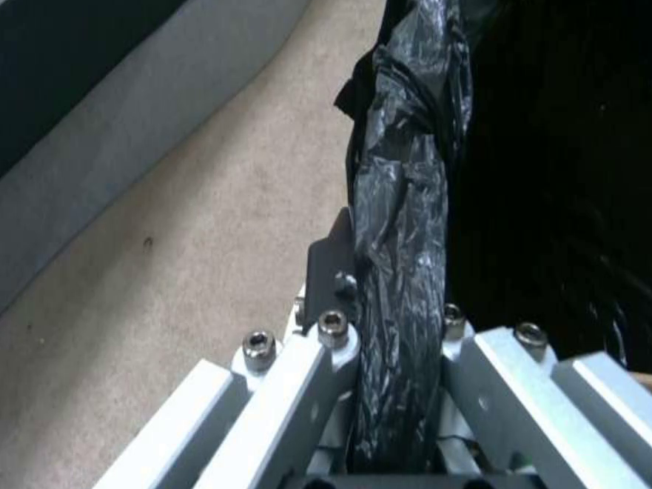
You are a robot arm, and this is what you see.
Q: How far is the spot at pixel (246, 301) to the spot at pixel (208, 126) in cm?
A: 35.6
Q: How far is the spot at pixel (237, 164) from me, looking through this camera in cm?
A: 65.7
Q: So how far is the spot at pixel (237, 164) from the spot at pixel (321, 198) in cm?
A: 17.9
